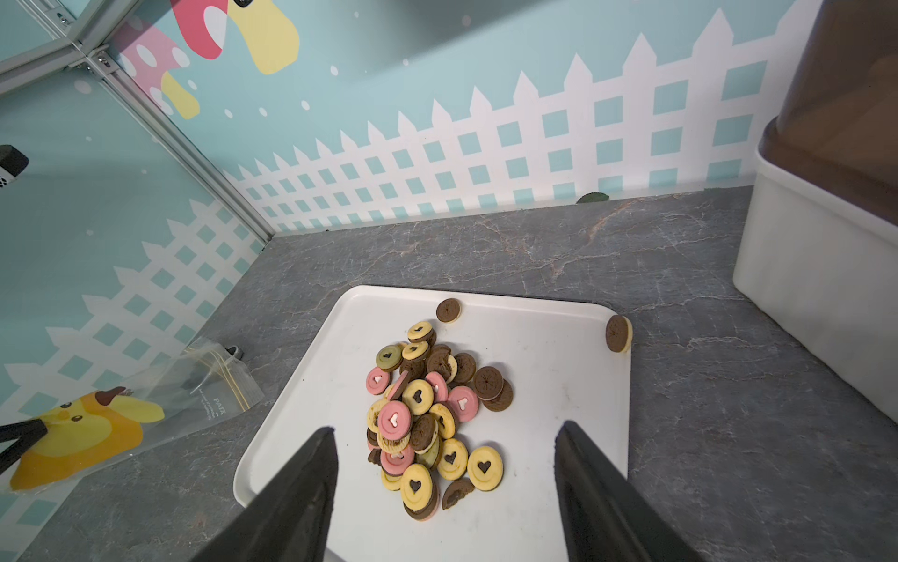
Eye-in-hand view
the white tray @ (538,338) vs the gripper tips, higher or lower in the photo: higher
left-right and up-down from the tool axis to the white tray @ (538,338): right: 10 cm, then down: 12 cm
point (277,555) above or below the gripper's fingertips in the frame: below
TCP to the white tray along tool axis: 20 cm
